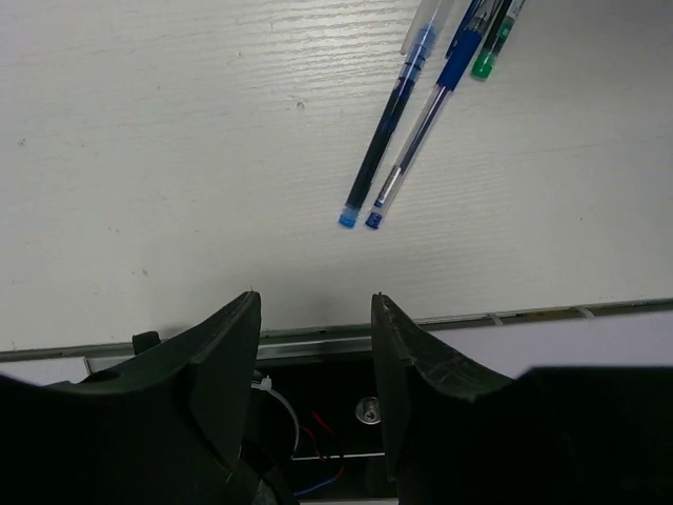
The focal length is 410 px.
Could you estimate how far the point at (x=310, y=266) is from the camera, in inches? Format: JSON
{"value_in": 9.9}
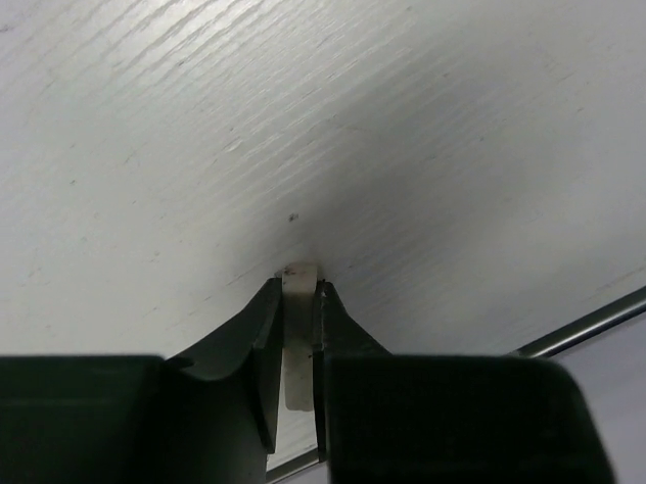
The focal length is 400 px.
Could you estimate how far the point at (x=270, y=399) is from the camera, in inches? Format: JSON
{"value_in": 3.9}
